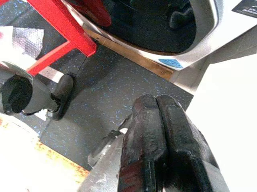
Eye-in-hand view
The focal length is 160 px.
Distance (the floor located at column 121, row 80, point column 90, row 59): 15.8 cm
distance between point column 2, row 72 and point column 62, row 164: 54.4 cm
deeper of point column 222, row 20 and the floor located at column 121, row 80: the floor located at column 121, row 80
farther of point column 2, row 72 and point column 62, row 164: point column 62, row 164
